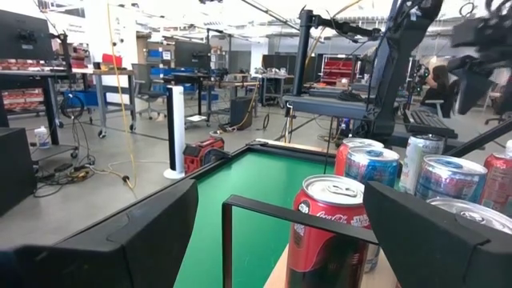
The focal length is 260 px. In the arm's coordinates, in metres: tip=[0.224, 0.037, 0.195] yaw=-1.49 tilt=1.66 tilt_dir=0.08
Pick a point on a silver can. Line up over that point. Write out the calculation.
Silver can: pixel (475, 210)
Going straight down, the gripper lands: below the image
Offset right in the image ≈ 0.149 m
Offset up in the image ≈ 0.064 m
Image right, in the arm's axes = (cos(yaw), sin(yaw)) = (cos(-1.49), sin(-1.49)) = (0.081, -0.997)
Image up, in the arm's axes = (-sin(yaw), cos(yaw)) = (0.997, 0.081)
Move = offset right · image right + offset up · image up = 0.149 · (0.081, -0.997) + 0.064 · (0.997, 0.081) = (0.076, -0.143) m
New position = tip + move = (0.224, 0.037) + (0.076, -0.143) = (0.300, -0.106) m
Distance to move = √(0.076² + (-0.143)²) = 0.162 m
Lined up already (within 0.02 m)? 0.162 ≥ 0.02, so no
